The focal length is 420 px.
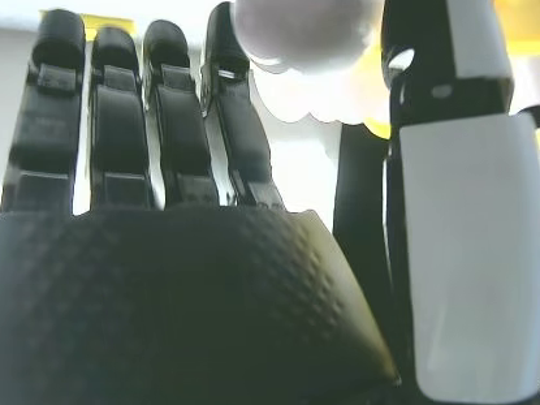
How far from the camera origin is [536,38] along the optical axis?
150 mm

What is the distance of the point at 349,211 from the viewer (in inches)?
21.76

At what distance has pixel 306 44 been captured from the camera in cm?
12.1

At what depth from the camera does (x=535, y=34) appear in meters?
0.151

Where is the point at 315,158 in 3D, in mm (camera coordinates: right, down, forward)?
(56, -54, 508)

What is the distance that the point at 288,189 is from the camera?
48.7cm

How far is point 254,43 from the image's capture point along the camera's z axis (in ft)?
0.403

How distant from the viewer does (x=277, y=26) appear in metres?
0.119

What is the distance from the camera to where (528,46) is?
151mm

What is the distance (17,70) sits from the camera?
0.314 metres
